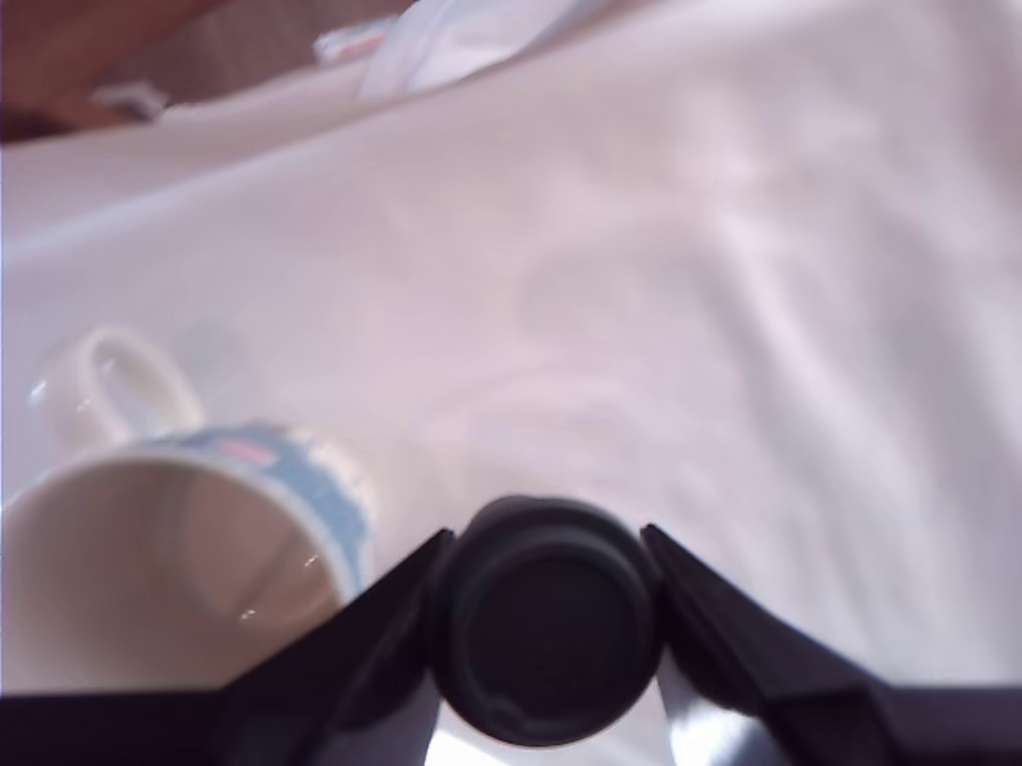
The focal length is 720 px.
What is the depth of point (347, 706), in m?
0.079
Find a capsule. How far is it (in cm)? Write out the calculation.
Position in the image: (550, 618)
Edges: (428, 622), (660, 622)
Apparent size = 660 - 428 = 232 px
Actual size: about 3.2 cm
Depth = focal length * actual size / apparent size = 720 * 3.2 / 232 = 9.9 cm
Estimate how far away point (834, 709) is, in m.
0.061
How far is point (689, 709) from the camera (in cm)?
9.9
